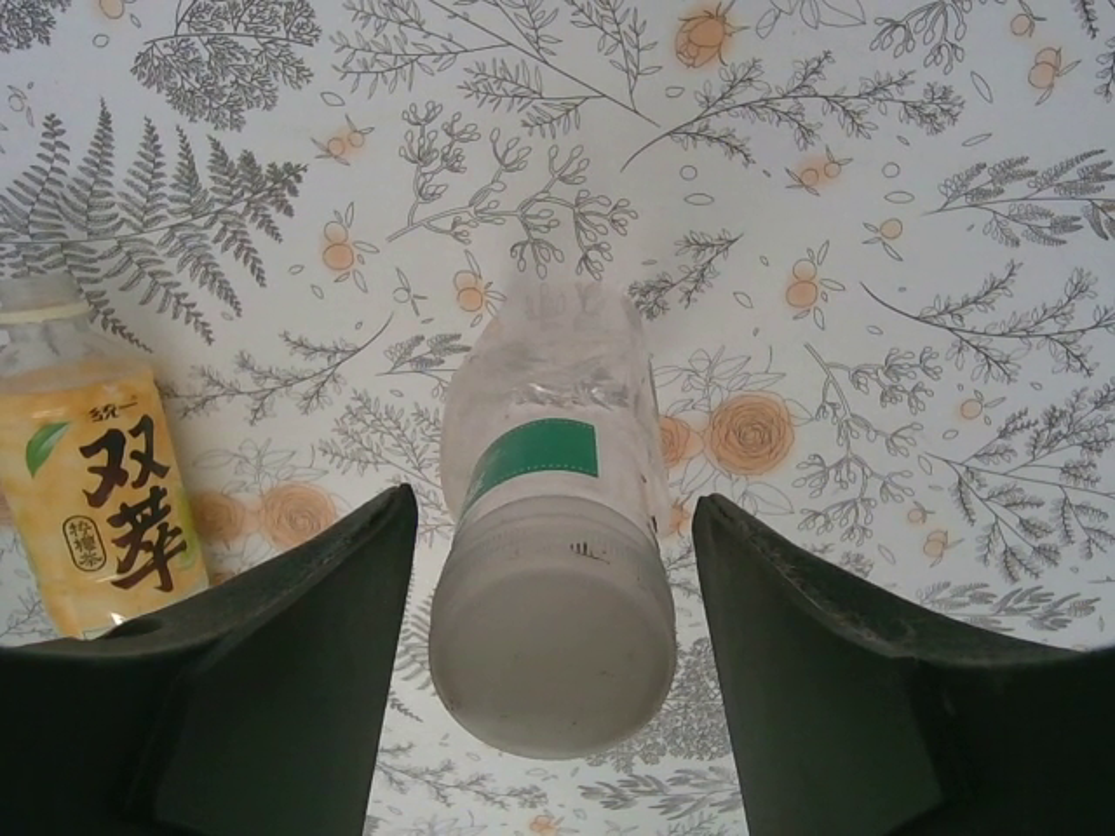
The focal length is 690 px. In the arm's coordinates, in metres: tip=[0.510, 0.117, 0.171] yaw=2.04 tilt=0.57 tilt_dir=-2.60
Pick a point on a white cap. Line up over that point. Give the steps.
White cap: at (551, 627)
Spot straight below the gripper: (552, 503)
Gap right in the image ≈ 0.003 m
Gap up in the image ≈ -0.003 m
Image right, in the arm's axes = (cos(yaw), sin(yaw)) = (cos(2.04), sin(2.04)) = (-0.452, 0.892)
Image up, in the arm's axes = (-sin(yaw), cos(yaw)) = (-0.892, -0.452)
Move = gap right · image right + gap up · image up = 0.003 · (-0.452, 0.892) + (-0.003) · (-0.892, -0.452) = (0.001, 0.004) m
Goal = tip + move = (0.510, 0.117) + (0.001, 0.004) = (0.511, 0.121) m
Distance to move = √(0.001² + 0.004²) = 0.004 m
Lined up before the move (within 0.02 m)? 0.004 < 0.02, so yes
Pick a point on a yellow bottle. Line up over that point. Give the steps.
Yellow bottle: at (91, 478)
Spot straight below the gripper: (552, 503)
Gap right in the image ≈ -0.185 m
Gap up in the image ≈ -0.041 m (measured in the arm's xy plane; from this camera angle, the point appears above the landing spot)
Image right, in the arm's axes = (cos(yaw), sin(yaw)) = (cos(2.04), sin(2.04)) = (-0.452, 0.892)
Image up, in the arm's axes = (-sin(yaw), cos(yaw)) = (-0.892, -0.452)
Move = gap right · image right + gap up · image up = -0.185 · (-0.452, 0.892) + (-0.041) · (-0.892, -0.452) = (0.120, -0.146) m
Goal = tip + move = (0.510, 0.117) + (0.120, -0.146) = (0.630, -0.029) m
Distance to move = √(0.120² + (-0.146)²) = 0.189 m
Lined up before the move (within 0.02 m)? 0.189 ≥ 0.02, so no
